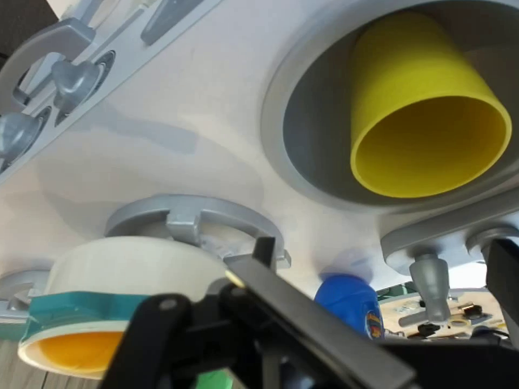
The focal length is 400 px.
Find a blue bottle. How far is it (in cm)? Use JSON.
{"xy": [348, 302], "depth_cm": 33.3}
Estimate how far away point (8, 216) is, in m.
0.26
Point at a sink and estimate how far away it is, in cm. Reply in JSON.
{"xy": [312, 146], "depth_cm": 22.0}
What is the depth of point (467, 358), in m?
0.09
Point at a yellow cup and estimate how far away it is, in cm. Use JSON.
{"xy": [393, 80], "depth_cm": 17.1}
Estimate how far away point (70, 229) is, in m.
0.28
